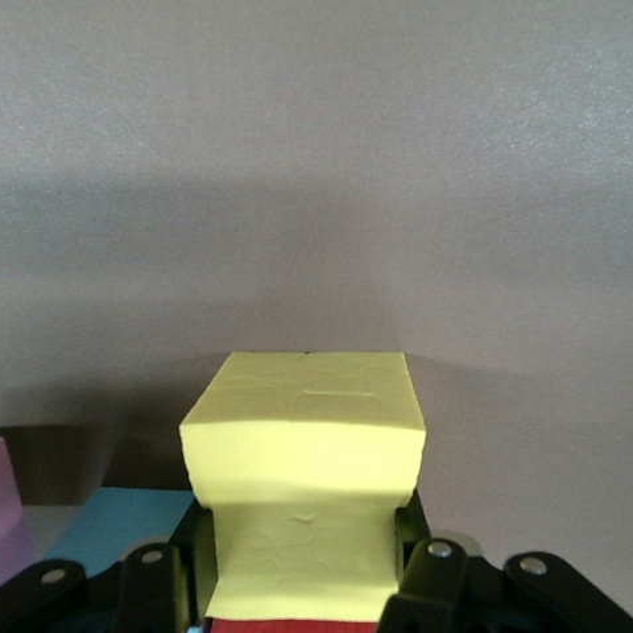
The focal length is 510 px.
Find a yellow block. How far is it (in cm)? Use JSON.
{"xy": [302, 442], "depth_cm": 12.8}
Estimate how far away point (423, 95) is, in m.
0.16
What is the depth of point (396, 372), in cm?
16.3
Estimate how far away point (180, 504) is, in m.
0.19
